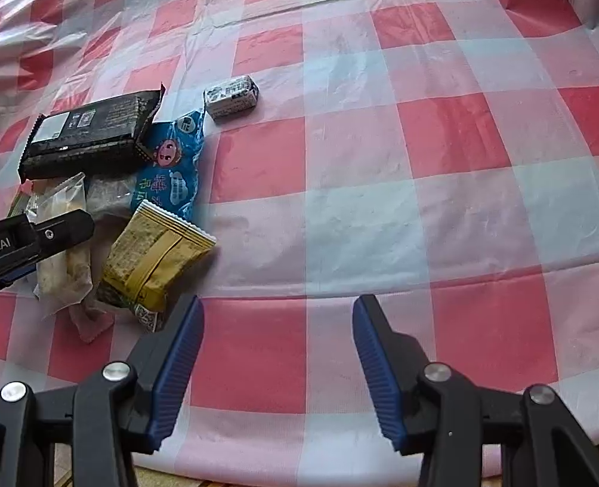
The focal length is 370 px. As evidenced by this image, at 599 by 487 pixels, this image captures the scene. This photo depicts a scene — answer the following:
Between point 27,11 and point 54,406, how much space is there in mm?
573

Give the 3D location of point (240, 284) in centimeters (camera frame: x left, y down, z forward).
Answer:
(2.9, 2.1, 18.0)

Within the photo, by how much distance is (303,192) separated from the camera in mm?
193

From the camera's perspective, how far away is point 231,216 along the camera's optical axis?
19.8 centimetres

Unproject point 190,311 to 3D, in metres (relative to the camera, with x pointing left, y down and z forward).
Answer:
(0.033, 0.021, 0.107)

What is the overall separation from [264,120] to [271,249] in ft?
0.29

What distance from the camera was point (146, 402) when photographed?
0.235ft

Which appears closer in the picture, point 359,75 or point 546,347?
point 546,347

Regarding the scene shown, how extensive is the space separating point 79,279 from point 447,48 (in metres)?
0.27

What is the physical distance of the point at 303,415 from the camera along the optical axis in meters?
0.15

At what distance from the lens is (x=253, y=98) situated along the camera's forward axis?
22.5cm

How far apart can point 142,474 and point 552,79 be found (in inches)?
12.85

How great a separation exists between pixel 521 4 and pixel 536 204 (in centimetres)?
18.1

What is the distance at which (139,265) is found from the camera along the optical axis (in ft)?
0.56

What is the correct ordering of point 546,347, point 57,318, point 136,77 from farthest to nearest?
point 136,77
point 57,318
point 546,347

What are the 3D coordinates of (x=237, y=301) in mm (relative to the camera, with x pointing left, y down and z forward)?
(30, 29, 176)

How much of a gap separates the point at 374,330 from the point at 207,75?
241mm

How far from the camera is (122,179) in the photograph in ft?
0.67

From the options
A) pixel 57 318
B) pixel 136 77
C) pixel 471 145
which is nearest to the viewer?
pixel 471 145

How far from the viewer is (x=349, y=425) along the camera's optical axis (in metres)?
0.14

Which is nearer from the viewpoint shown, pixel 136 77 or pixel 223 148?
pixel 223 148

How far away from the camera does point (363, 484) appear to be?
0.13 m
